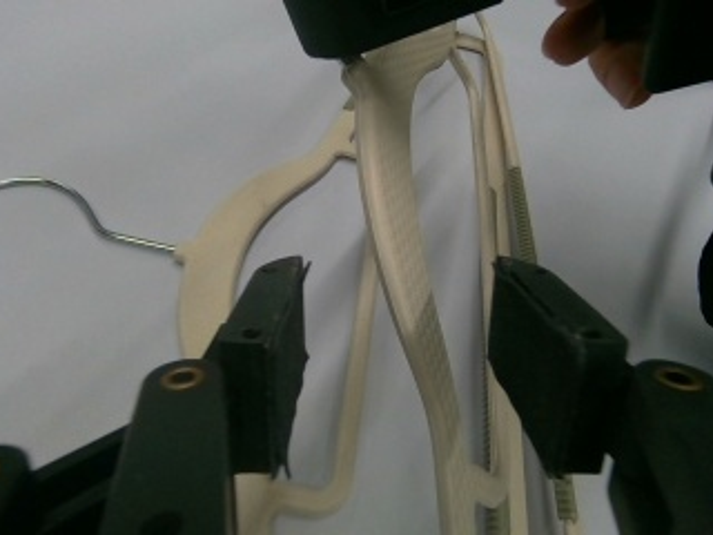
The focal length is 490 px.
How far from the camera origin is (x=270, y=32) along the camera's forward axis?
264mm

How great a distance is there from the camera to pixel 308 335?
17.3 centimetres

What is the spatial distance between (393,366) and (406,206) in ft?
0.317

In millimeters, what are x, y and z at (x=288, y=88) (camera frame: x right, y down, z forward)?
(-34, -90, 243)

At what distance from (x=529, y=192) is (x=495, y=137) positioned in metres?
0.038

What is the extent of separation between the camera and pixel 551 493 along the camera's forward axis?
16.2 centimetres

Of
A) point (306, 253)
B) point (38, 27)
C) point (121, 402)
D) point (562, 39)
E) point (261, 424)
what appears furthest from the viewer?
point (38, 27)

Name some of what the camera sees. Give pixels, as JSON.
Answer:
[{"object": "top hanger", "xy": [411, 277]}]

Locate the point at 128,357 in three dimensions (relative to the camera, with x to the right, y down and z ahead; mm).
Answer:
(-73, 29, 154)

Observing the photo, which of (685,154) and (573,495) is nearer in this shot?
(573,495)

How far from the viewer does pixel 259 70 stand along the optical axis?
0.245m

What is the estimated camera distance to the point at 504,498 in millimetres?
154

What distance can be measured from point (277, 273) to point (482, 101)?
8.61 inches

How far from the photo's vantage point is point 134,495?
49 mm

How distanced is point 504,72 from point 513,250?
13.9cm

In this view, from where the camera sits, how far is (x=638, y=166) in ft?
0.909

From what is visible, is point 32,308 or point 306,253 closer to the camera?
point 32,308

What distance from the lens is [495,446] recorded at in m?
0.166
